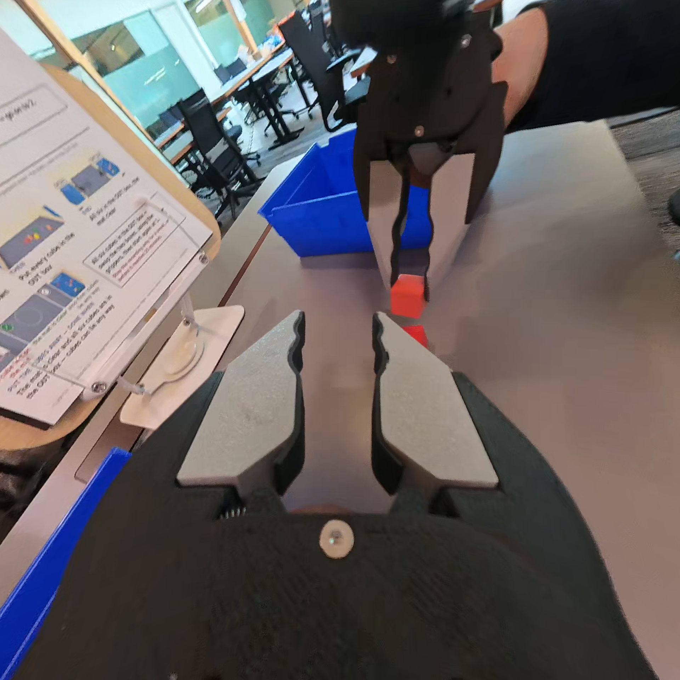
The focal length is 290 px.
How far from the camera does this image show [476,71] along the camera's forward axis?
155 millimetres

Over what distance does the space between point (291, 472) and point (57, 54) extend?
7.808 meters

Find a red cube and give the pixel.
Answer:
[415,334]

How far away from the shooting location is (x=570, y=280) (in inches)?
10.82

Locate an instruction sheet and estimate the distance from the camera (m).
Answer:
(73,239), 0.291 m

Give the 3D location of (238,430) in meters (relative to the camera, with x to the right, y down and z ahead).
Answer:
(-0.026, 0.023, 0.074)

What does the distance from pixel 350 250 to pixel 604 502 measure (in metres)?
0.396

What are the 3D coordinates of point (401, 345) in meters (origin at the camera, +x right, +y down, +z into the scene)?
(0.023, 0.002, 0.106)

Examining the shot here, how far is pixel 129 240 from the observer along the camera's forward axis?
328 mm

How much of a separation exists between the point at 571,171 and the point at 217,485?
19.54 inches

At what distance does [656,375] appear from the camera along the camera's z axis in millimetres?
205

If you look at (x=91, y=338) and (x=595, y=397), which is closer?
(x=595, y=397)

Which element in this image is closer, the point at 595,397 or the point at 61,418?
the point at 595,397

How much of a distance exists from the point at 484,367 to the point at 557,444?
78 millimetres

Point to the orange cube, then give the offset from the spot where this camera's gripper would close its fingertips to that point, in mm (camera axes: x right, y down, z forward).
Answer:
[406,300], offset (55, -18, 80)

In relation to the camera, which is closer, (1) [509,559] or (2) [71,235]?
(1) [509,559]

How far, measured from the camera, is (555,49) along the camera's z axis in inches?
7.72

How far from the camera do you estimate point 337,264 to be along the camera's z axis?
453 millimetres

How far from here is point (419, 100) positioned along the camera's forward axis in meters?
0.171

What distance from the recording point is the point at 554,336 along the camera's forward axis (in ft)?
0.821
